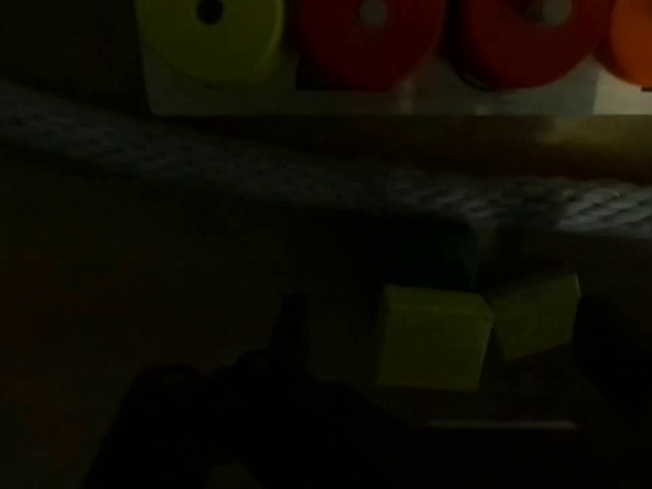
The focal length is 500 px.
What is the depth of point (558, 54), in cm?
12.9
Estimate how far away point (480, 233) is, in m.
0.181
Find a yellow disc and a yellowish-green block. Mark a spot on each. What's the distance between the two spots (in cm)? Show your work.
Yellow disc: pixel (212, 36), depth: about 12.7 cm
Yellowish-green block: pixel (436, 321), depth: about 14.9 cm
Difference in the image plane: about 9.8 cm
Depth difference = 14.9 - 12.7 = 2.2 cm
Total distance = sqrt(difference in the image plane^2 + depth difference^2) = sqrt(9.8^2 + 2.2^2) = 10.0 cm
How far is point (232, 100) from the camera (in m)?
0.152
